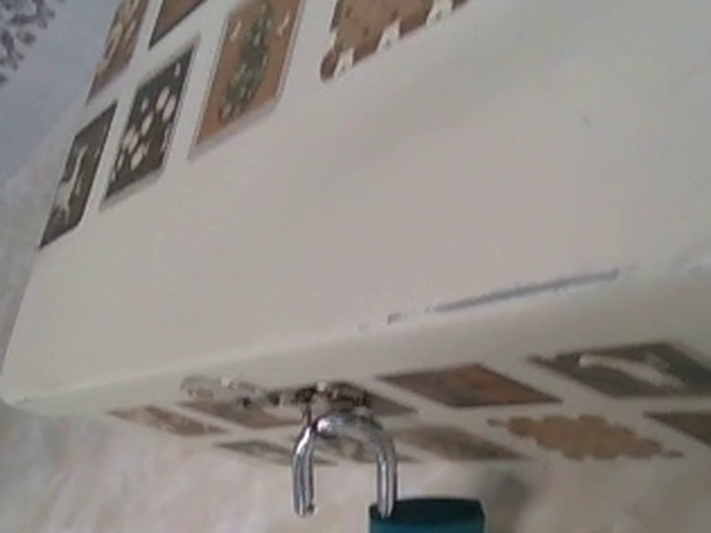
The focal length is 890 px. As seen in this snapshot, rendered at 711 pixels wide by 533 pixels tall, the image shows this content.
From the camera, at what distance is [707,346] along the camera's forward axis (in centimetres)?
9.8

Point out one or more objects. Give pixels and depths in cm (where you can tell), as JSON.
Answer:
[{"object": "box", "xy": [644, 195], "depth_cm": 8.7}, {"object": "shackle", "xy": [339, 455]}]

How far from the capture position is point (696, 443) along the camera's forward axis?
14.9 cm

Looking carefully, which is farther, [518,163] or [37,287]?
[37,287]

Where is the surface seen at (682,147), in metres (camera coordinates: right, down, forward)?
(0.031, -0.011, 0.085)

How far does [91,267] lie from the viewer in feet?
0.727

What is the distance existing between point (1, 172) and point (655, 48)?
868 millimetres

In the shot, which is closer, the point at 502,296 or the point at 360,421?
the point at 502,296

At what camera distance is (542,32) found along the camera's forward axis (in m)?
0.109

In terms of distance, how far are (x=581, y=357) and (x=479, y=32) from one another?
0.045 metres

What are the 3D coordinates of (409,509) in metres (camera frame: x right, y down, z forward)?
(0.012, 0.053, 0.189)

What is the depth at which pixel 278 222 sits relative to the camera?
0.150 meters

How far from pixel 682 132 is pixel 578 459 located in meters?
0.114

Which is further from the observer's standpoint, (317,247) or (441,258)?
(317,247)

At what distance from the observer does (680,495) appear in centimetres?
16.2

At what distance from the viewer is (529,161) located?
10.4 cm

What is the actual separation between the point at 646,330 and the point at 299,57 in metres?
0.092

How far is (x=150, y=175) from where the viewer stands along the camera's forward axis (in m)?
0.210
